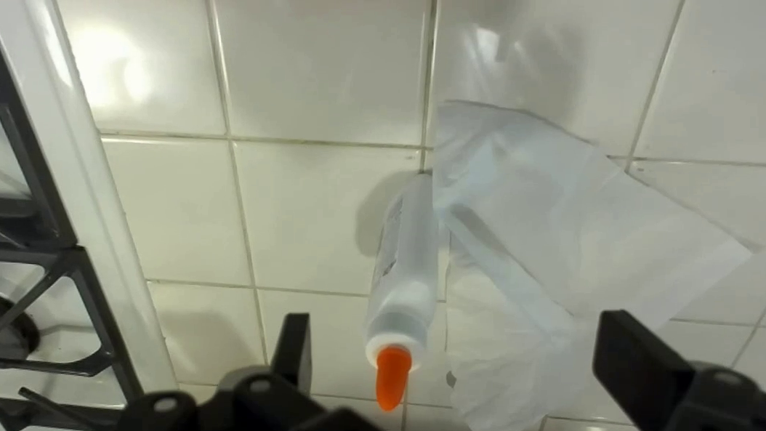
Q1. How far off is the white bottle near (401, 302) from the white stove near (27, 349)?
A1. 15.9 inches

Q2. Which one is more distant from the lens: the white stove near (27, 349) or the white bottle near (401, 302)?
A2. The white stove

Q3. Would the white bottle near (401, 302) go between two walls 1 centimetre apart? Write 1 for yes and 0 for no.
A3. 0

